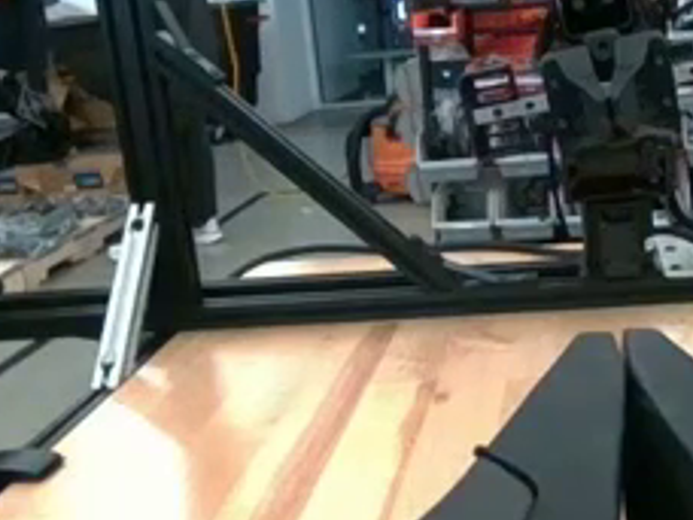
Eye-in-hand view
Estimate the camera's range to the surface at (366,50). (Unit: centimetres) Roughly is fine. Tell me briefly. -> The range from the camera to the surface at (366,50) is 533 centimetres.
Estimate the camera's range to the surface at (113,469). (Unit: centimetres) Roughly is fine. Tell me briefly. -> The range from the camera to the surface at (113,469) is 60 centimetres.
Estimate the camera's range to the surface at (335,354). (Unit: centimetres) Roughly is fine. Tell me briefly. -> The range from the camera to the surface at (335,354) is 73 centimetres.
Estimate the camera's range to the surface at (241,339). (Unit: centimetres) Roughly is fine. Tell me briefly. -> The range from the camera to the surface at (241,339) is 79 centimetres.
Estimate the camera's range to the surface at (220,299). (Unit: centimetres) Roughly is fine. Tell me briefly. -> The range from the camera to the surface at (220,299) is 84 centimetres.
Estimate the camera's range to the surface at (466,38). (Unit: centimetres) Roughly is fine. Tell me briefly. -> The range from the camera to the surface at (466,38) is 238 centimetres.
